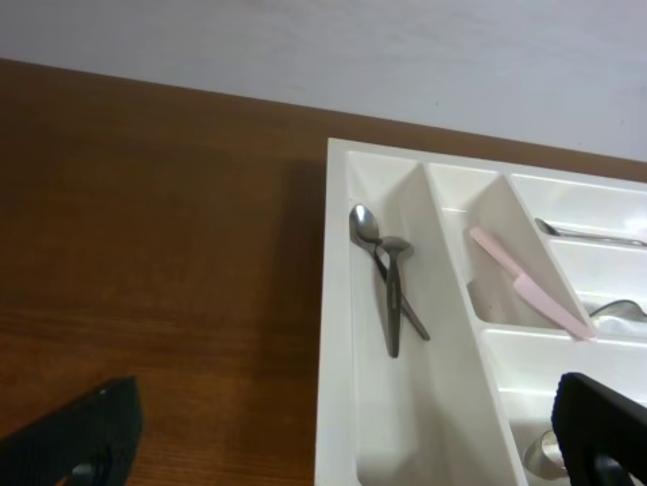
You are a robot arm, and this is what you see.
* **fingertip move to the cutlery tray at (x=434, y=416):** 0.05 m right; 0.14 m down; 0.12 m forward.
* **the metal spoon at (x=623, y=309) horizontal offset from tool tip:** 0.22 m right.
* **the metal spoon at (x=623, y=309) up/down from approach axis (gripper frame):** 0.13 m down.
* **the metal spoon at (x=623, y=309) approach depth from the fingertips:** 0.22 m.
